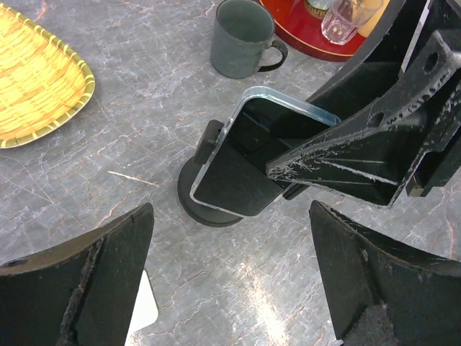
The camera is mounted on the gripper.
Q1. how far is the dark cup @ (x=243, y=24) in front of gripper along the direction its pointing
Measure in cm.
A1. 40.2 centimeters

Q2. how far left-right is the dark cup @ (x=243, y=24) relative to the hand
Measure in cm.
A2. right 1.8 centimeters

